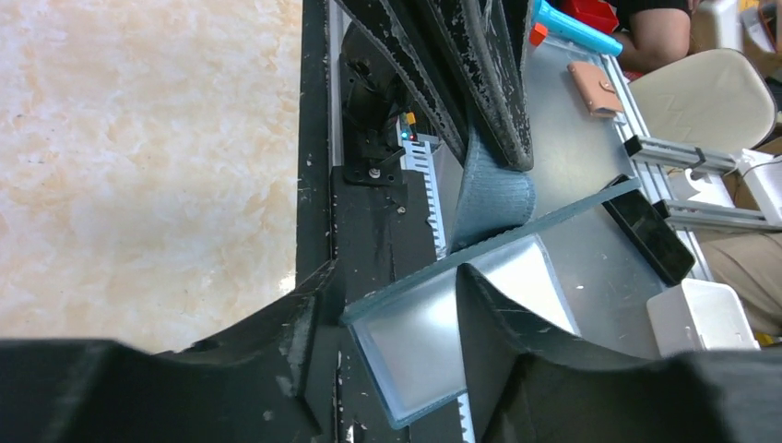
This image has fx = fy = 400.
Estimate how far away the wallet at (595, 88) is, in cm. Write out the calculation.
Actual span ≈ 11.3 cm
Edge pixels: (582, 62), (610, 117)
Span in the image = sqrt((610 - 582)^2 + (117 - 62)^2) = 62 px
Distance from the camera = focal length * actual span / span in the image = 400 * 11.3 / 62 = 72.9 cm
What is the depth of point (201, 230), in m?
0.370
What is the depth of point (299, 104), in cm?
47.7
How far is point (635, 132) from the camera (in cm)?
70.8
